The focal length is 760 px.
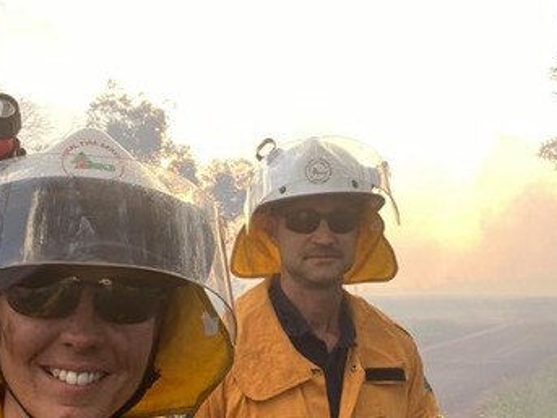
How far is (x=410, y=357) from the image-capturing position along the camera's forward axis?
306 centimetres

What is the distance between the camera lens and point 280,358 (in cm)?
279

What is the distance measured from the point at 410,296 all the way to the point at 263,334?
70209 millimetres

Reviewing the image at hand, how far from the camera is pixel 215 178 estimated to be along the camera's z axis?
32.5 m

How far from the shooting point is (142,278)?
5.08ft

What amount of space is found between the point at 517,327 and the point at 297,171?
3082 cm

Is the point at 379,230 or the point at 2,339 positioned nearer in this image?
the point at 2,339

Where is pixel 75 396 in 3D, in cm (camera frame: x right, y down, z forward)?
(-39, 36, 145)

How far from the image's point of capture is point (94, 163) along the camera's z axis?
1569mm

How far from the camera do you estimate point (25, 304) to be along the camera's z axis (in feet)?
4.79

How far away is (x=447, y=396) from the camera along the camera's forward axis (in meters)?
14.9

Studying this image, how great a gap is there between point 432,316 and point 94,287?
42.0 m

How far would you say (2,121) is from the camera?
5.38 ft

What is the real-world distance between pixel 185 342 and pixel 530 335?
2777 centimetres

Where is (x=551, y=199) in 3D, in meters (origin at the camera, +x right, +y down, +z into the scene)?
(27.01, -0.98, 76.76)

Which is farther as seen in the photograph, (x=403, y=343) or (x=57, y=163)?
(x=403, y=343)

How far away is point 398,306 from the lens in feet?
174

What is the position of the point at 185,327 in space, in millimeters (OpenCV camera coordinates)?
(-232, 296, 1903)

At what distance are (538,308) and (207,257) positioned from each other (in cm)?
4933

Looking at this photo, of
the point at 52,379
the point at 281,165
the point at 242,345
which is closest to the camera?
the point at 52,379

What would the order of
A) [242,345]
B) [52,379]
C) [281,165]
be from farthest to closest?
[281,165], [242,345], [52,379]

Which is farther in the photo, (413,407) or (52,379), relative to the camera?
(413,407)

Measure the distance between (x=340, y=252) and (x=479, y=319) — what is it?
122 feet
